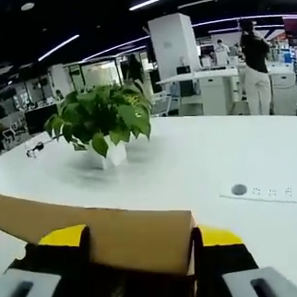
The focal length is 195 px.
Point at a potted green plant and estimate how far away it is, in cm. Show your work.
Location: (102, 123)
Edges: (77, 91), (127, 141)
Size in the image = √((127 − 77)² + (141 − 91)²) = 71 px
True size ≈ 22.7 cm
Depth = focal length × true size / size in the image = 195 × 22.7 / 71 = 62.3 cm
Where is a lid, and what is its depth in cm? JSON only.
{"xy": [122, 239], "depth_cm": 10.3}
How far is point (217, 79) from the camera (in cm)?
274.0
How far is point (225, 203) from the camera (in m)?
0.39
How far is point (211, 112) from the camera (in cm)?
301.8
